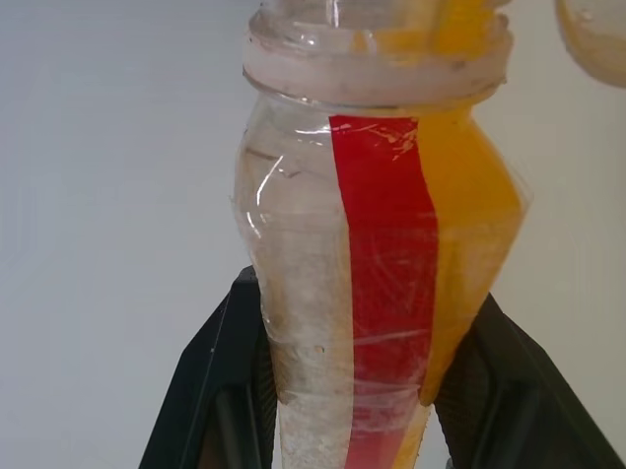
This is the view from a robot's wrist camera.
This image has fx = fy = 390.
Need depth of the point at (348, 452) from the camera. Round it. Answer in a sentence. The point at (348, 452) appears at a camera distance of 8 centimeters.
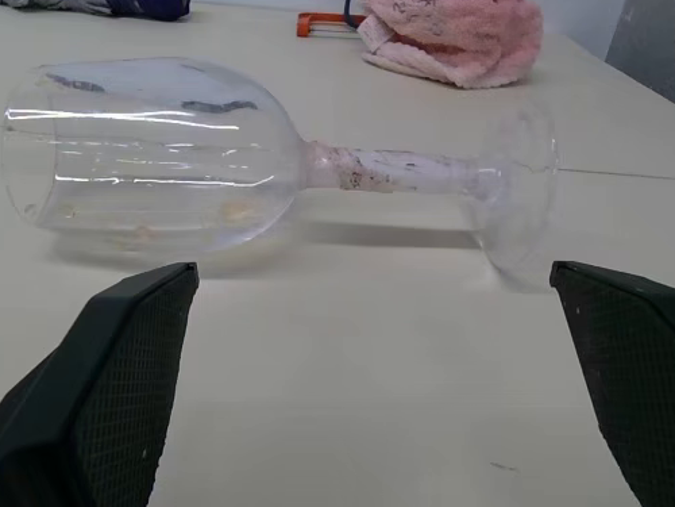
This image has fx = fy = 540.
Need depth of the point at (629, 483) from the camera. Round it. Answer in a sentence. The point at (629, 483) appears at a camera distance of 8 centimeters.
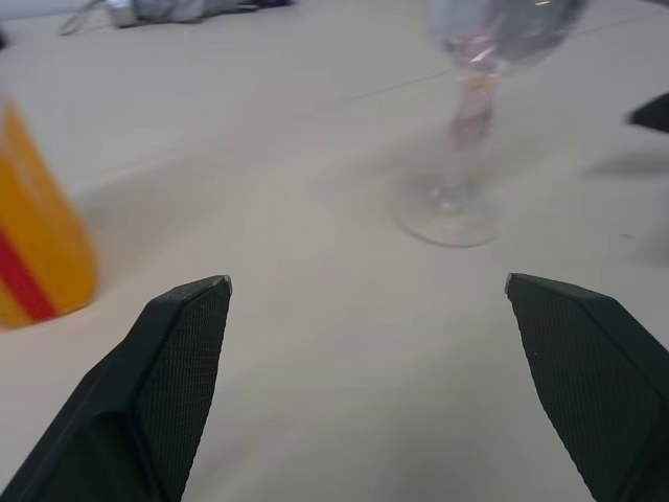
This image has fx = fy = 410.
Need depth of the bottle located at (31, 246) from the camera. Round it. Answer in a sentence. The bottle located at (31, 246) appears at a camera distance of 16 centimeters.
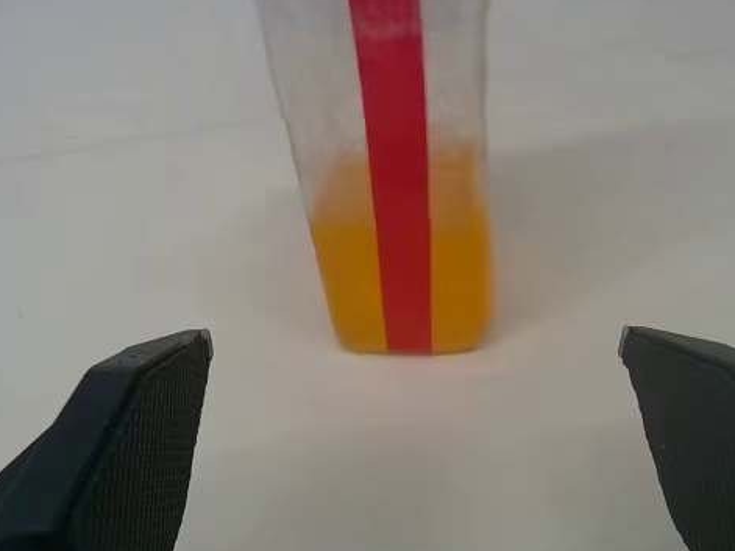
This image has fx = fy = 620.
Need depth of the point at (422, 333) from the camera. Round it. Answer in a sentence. The point at (422, 333) appears at a camera distance of 16 centimeters.
